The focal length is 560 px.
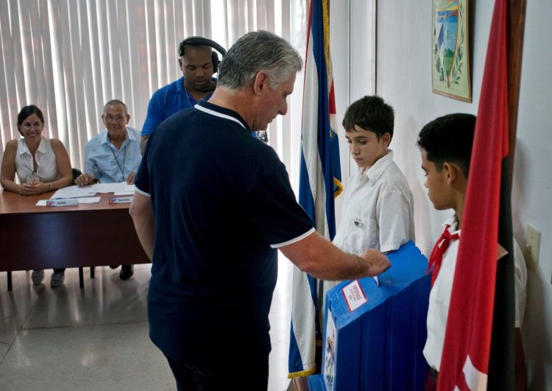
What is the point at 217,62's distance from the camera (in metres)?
3.40

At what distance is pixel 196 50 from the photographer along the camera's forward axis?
3.12 meters

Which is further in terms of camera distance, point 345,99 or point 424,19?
point 345,99

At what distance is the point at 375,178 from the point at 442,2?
69cm

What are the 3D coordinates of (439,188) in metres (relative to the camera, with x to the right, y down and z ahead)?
(0.44, -0.02, 1.50)

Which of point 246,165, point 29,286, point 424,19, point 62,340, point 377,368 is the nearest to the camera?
point 246,165

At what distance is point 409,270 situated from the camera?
1.83 m

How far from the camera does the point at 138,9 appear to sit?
16.6 ft

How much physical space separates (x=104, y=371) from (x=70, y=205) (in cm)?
115

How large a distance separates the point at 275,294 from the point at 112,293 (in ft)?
3.77

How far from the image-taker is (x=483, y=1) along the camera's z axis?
1.74 meters

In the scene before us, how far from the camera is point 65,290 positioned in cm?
401

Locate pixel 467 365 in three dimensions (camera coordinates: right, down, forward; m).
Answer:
(0.39, 0.35, 1.14)

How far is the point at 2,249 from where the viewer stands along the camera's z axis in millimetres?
3461

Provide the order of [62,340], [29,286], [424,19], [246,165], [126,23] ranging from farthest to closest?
1. [126,23]
2. [29,286]
3. [62,340]
4. [424,19]
5. [246,165]

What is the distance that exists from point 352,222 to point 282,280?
1988 millimetres

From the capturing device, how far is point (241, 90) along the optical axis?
1458mm

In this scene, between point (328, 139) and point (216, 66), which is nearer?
point (328, 139)

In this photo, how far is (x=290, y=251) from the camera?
55.4 inches

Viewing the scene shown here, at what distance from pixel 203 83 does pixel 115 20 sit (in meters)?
2.29

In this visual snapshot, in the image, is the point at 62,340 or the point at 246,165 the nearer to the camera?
the point at 246,165

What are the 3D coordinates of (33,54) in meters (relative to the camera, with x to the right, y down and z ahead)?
(-2.18, -1.27, 5.02)

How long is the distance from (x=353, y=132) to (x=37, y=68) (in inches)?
149
